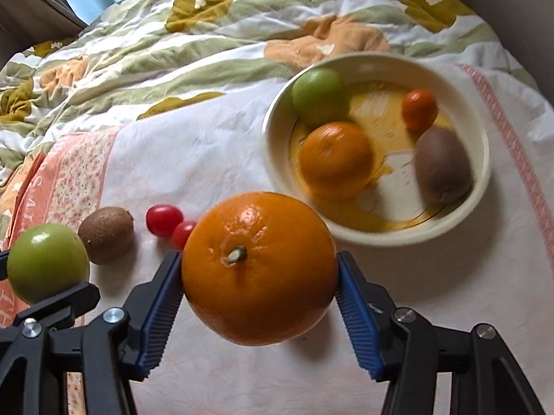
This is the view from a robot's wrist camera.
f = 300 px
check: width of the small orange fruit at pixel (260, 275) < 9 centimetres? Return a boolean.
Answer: True
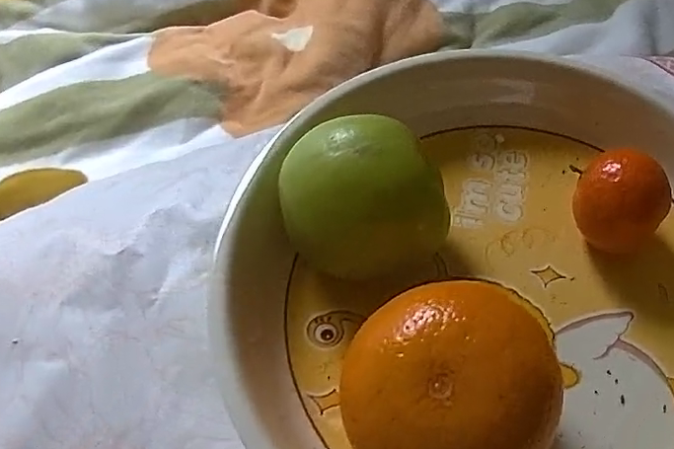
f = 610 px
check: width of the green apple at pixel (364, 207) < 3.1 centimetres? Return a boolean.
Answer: False
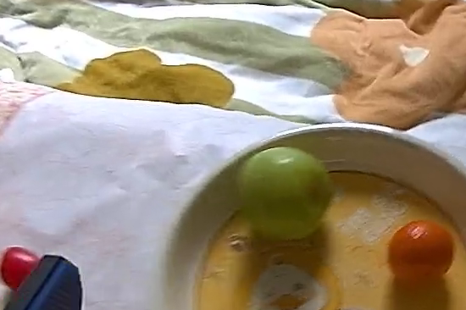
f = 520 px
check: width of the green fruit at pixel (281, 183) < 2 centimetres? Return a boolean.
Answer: False
